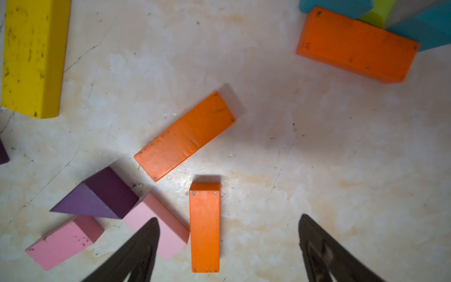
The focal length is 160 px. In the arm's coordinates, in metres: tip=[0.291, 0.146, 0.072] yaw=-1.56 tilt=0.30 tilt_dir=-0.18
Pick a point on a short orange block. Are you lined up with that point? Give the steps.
Short orange block: at (204, 192)
Where the gripper would land: (222, 183)
Error right in the image ≈ -0.017 m
Error up in the image ≈ -0.003 m
Image right, in the arm's axes = (cos(yaw), sin(yaw)) = (cos(-1.56), sin(-1.56)) = (0.011, -1.000)
Image up, in the arm's axes = (-sin(yaw), cos(yaw)) = (1.000, 0.011)
Move = error right × image right + error up × image up = -0.017 × (0.011, -1.000) + (-0.003) × (1.000, 0.011) = (-0.003, 0.017) m
New position = tip + move = (0.291, 0.146) + (-0.003, 0.017) = (0.288, 0.163) m
Distance to move = √((-0.003)² + 0.017²) = 0.017 m
Lined up (within 0.02 m)? 0.017 < 0.02, so yes
